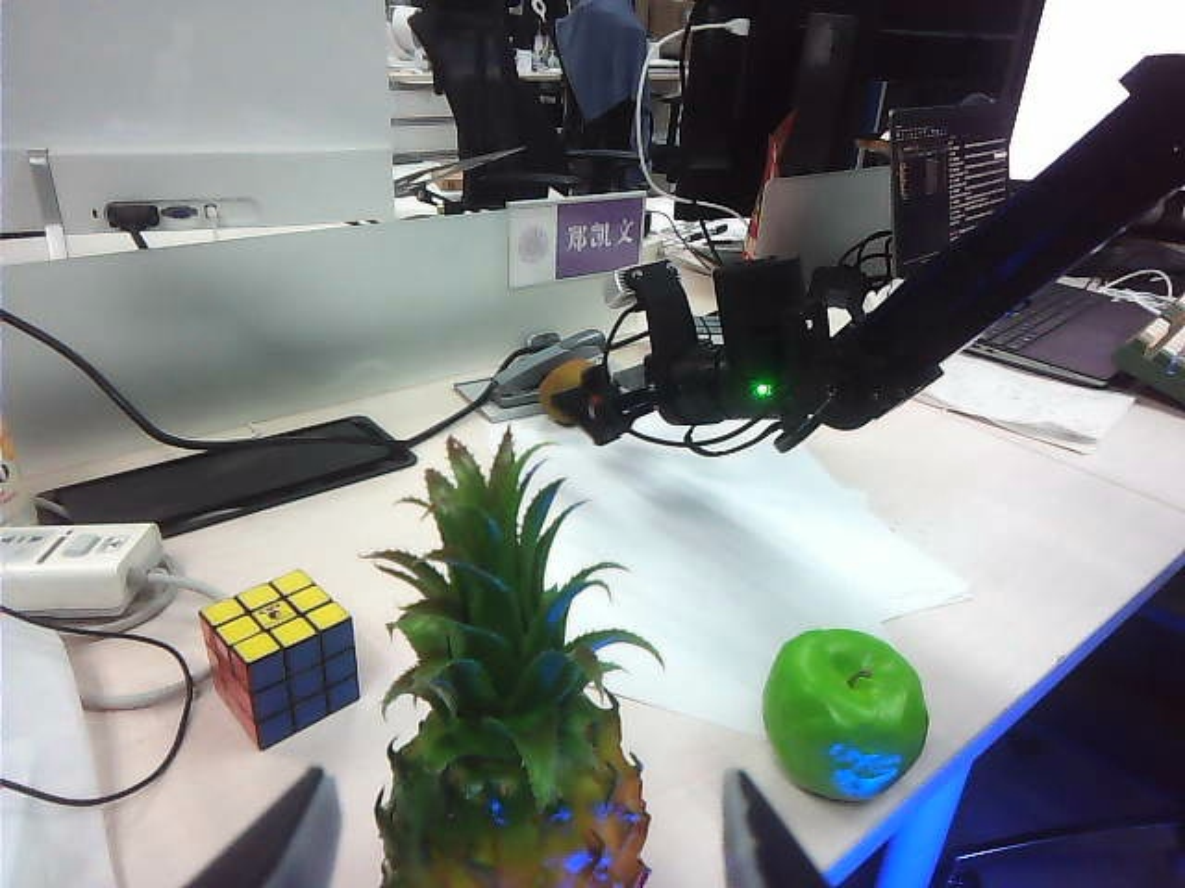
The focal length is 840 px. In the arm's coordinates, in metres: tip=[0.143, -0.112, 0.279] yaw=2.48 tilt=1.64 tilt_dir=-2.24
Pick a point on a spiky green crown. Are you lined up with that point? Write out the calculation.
Spiky green crown: pixel (500, 676)
Spot straight below the gripper: below the image
Gap right in the image: about -0.027 m
Gap up in the image: about 0.145 m
Image right, in the arm's axes = (cos(yaw), sin(yaw)) = (cos(2.48), sin(2.48)) = (-0.789, 0.614)
Image up, in the arm's axes = (-sin(yaw), cos(yaw)) = (-0.614, -0.789)
Move = gap right * image right + gap up * image up = -0.027 * (-0.789, 0.614) + 0.145 * (-0.614, -0.789) = (-0.068, -0.131) m
Target = tip + move = (0.143, -0.112) + (-0.068, -0.131) = (0.075, -0.243) m
Length of the move = sqrt((-0.068)^2 + (-0.131)^2) = 0.148 m
Lined up (within 0.02 m)? 0.148 >= 0.02, so no
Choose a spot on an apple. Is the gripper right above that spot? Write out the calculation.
Apple: pixel (845, 703)
Spot straight below the gripper: below the image
Gap right in the image: about 0.120 m
Gap up in the image: about 0.245 m
Image right, in the arm's axes = (cos(yaw), sin(yaw)) = (cos(2.48), sin(2.48)) = (-0.789, 0.614)
Image up, in the arm's axes = (-sin(yaw), cos(yaw)) = (-0.614, -0.789)
Move = gap right * image right + gap up * image up = 0.120 * (-0.789, 0.614) + 0.245 * (-0.614, -0.789) = (-0.245, -0.120) m
Target = tip + move = (0.143, -0.112) + (-0.245, -0.120) = (-0.102, -0.232) m
Length of the move = sqrt((-0.245)^2 + (-0.120)^2) = 0.273 m
Lined up (within 0.02 m)? 0.273 >= 0.02, so no
